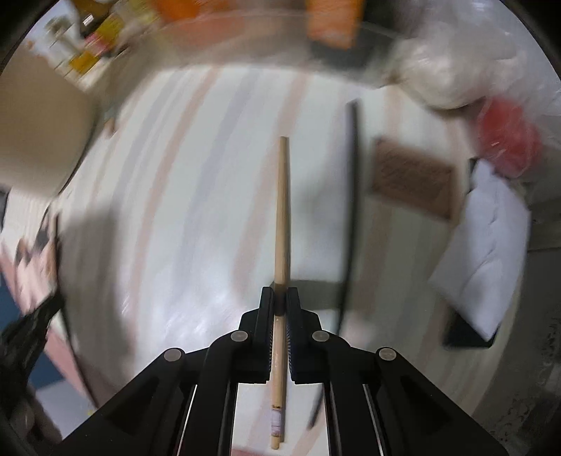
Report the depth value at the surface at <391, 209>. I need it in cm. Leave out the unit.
13.6
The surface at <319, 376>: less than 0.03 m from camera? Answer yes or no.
no
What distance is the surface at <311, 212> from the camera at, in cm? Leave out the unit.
13.9
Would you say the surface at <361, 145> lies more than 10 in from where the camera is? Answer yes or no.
no
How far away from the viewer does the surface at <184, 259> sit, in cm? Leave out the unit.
14.1
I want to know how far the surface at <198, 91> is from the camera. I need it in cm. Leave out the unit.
15.3
